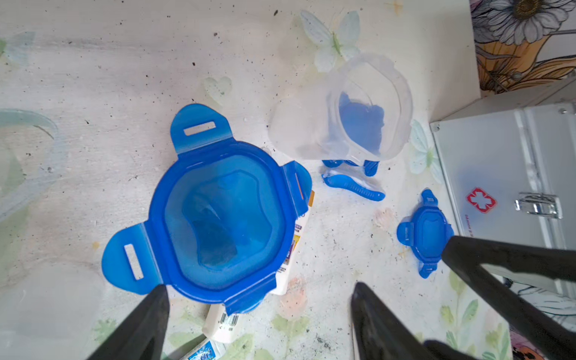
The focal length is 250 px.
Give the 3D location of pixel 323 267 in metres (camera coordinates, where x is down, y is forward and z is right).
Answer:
(0.107, 0.357, 0.045)

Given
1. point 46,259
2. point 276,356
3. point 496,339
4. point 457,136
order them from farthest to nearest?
point 496,339 → point 457,136 → point 276,356 → point 46,259

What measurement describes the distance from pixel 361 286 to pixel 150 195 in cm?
22.9

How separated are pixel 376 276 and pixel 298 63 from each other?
31.0 centimetres

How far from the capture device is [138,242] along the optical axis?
0.412 ft

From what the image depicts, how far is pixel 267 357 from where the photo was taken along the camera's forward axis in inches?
12.61

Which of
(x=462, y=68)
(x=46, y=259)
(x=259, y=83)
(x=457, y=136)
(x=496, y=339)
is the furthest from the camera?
(x=496, y=339)

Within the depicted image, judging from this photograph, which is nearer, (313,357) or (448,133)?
(313,357)

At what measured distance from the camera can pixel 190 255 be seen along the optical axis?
0.14 meters

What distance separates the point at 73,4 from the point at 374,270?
475 mm

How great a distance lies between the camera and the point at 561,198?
351 millimetres

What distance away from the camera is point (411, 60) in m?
0.43

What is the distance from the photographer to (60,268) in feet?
0.72

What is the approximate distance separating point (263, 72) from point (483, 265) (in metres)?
0.27

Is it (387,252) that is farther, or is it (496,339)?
(496,339)

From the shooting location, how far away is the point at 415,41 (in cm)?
43.5

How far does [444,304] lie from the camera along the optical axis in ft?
1.55

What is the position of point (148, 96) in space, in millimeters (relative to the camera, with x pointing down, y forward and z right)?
(-83, 248, -149)

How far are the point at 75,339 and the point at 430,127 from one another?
21.28 inches

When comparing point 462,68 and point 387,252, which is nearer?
point 387,252

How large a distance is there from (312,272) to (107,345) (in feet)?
0.99

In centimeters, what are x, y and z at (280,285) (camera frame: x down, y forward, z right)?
(11.0, 29.8, -1.0)

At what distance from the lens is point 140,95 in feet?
0.80
